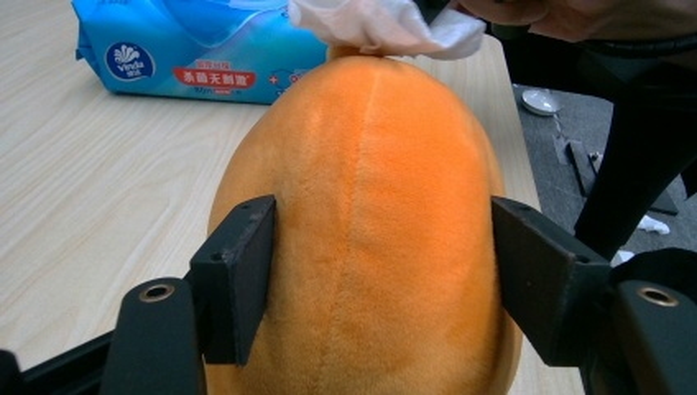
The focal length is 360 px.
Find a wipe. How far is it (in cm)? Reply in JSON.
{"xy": [380, 27], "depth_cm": 10.8}
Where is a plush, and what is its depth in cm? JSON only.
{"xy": [367, 148], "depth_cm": 8.5}
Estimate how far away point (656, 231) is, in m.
1.103
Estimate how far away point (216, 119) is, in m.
0.274
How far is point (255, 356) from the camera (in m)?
0.081
